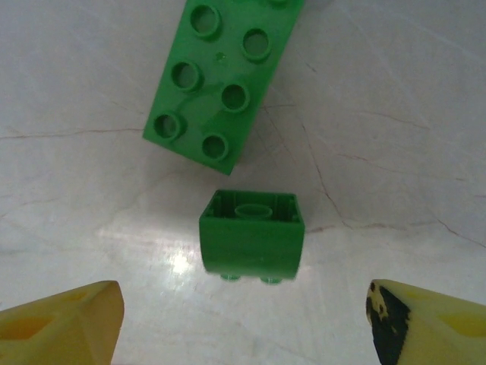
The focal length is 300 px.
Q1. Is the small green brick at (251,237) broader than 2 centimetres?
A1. yep

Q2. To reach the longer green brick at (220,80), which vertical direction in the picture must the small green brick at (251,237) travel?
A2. up

